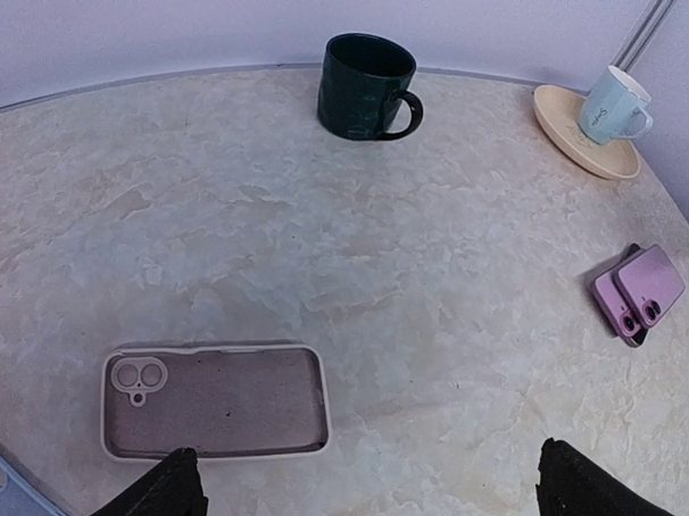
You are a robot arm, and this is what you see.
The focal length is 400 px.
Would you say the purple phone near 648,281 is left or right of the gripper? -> right
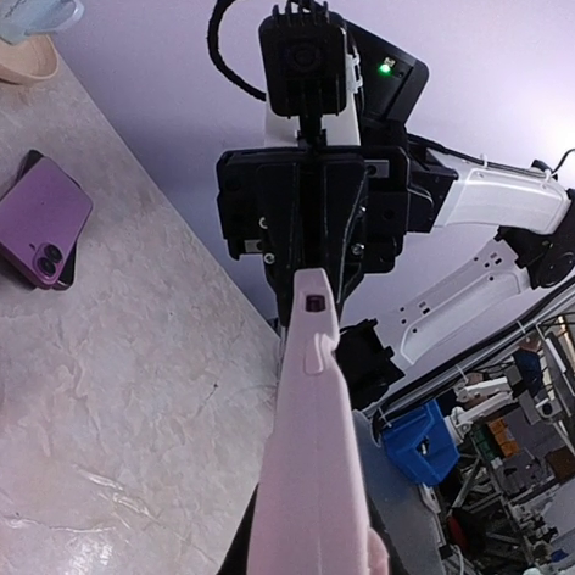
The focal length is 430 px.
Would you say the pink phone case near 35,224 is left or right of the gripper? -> left
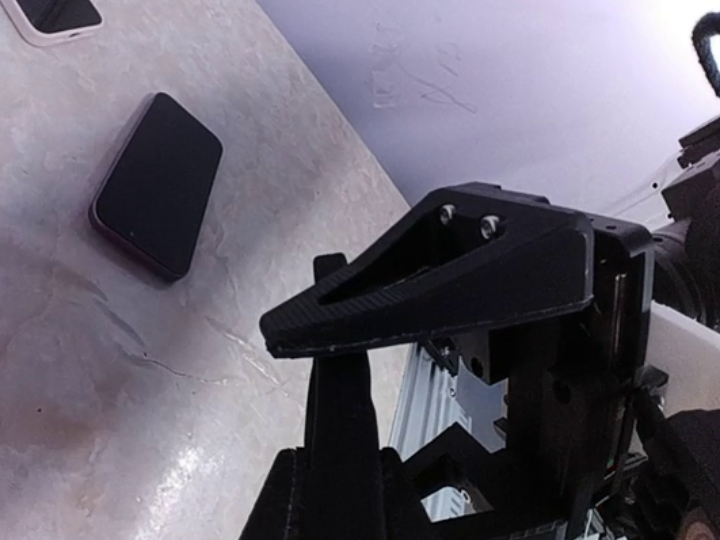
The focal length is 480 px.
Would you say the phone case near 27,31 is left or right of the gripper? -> left
